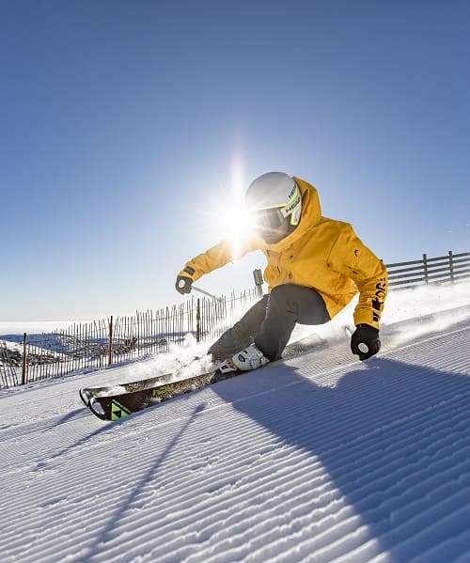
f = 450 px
[request] How far is the black glove near (x=365, y=341) from where the picture was taken, in meters? Round it. Reply in plain English.
[reply] The camera sees the black glove near (x=365, y=341) at a depth of 2.1 m.
[request] Find out if the jacket sleeve near (x=362, y=275) is farther than 1 m from the camera
(yes/no)
[reply] Yes
[request] Give me the range from the camera to the ski near (x=148, y=395). I need it in meters. Round it. Reply in plain English.
[reply] Measured from the camera, the ski near (x=148, y=395) is 2.2 m away.
[request] Give me the depth of the yellow ski jacket. I need it in meters. Round it. Reply in plain English.
[reply] The yellow ski jacket sits 2.3 m from the camera.
